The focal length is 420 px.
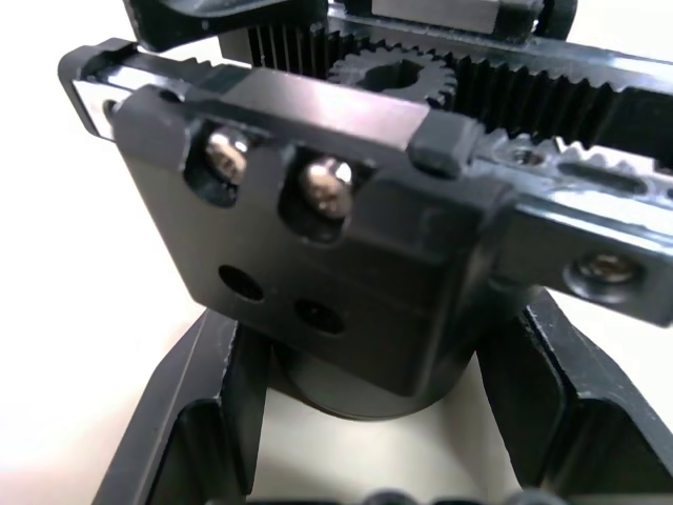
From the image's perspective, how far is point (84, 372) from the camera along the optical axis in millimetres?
88

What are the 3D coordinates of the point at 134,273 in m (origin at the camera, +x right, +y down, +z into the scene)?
(-0.051, 0.006, 0.104)

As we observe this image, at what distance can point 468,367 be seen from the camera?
92mm

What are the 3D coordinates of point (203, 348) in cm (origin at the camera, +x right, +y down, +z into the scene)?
(-2.1, 1.6, 6.6)

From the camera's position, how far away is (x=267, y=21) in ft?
0.209

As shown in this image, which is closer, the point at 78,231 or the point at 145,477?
the point at 145,477

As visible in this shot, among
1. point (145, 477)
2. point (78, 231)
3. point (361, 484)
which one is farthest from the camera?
point (78, 231)

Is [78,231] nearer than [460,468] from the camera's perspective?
No

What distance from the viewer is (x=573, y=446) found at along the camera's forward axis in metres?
0.061

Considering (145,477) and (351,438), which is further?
(351,438)

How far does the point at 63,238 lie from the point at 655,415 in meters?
0.132

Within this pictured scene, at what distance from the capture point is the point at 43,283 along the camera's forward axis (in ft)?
0.332

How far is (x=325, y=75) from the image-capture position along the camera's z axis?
0.214ft

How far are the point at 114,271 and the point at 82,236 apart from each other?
1.7cm

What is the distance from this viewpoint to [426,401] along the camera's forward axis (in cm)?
8.4

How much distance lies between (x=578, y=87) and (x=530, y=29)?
11 millimetres

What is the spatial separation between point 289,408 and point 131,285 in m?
0.050

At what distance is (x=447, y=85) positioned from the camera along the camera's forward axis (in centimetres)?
5.4

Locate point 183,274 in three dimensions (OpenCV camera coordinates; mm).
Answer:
(-21, 3, 58)

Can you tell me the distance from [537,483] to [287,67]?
78 millimetres

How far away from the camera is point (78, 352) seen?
0.090 metres

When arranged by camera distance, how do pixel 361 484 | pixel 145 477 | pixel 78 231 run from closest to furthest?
pixel 145 477 → pixel 361 484 → pixel 78 231
